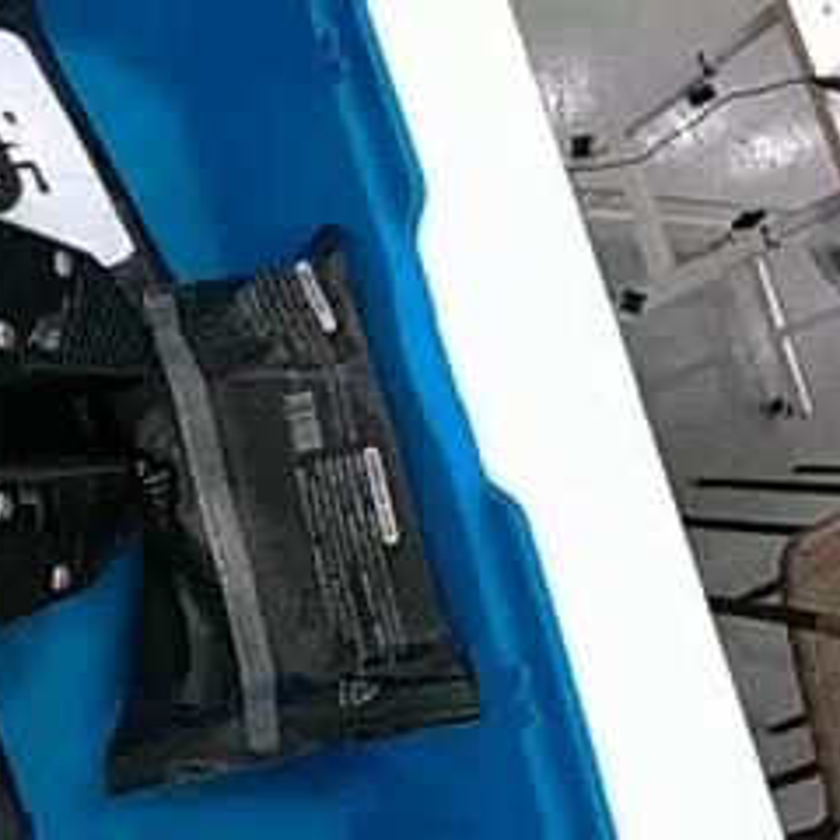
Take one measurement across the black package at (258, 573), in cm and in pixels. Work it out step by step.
Actual size: about 11.4 cm
Edges: (196, 286), (297, 754)
Size in pixels = sqrt((297 - 196)^2 + (754 - 286)^2) = 479 px
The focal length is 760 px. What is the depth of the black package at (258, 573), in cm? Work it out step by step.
Depth = focal length * actual size / size in pixels = 760 * 11.4 / 479 = 18.1 cm
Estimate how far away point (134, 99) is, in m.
0.252
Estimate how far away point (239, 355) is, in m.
0.187
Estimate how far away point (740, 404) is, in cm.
193.1
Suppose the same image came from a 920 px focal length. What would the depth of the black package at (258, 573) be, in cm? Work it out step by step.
Depth = focal length * actual size / size in pixels = 920 * 11.4 / 479 = 21.9 cm
